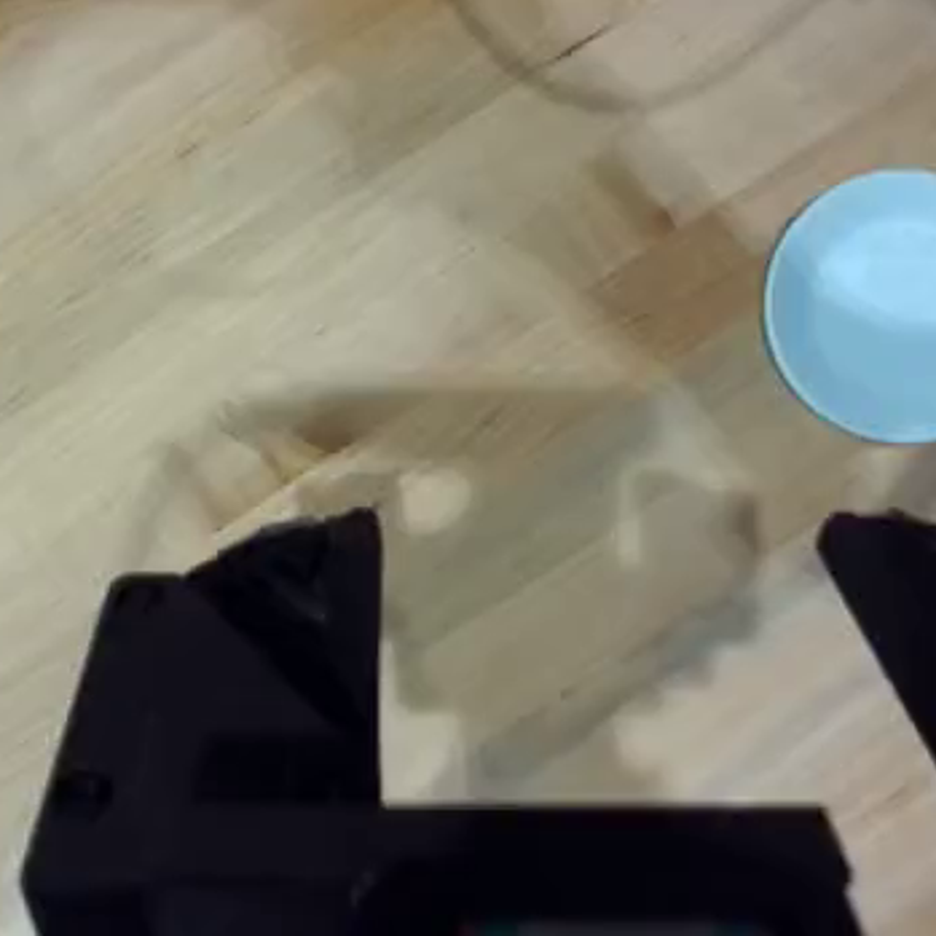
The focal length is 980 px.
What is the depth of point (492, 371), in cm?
41.9
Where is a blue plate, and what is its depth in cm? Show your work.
Location: (905, 282)
Edge pixels: (905, 172), (905, 441)
Size in the image = 441 - 172 = 269 px
Real size ~ 11.3 cm
Distance from the camera = focal length * real size / size in the image = 980 * 11.3 / 269 = 41.2 cm
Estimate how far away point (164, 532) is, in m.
0.420
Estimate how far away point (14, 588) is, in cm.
42.1
